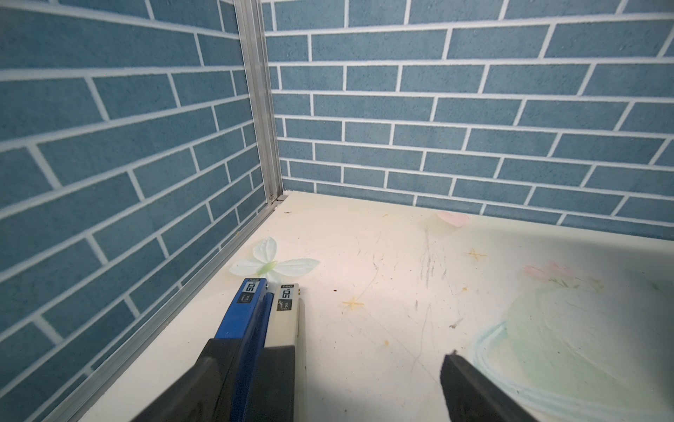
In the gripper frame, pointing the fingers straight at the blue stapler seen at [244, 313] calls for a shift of 7.6 cm left and 7.4 cm down.
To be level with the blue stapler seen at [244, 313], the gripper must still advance 9.2 cm.
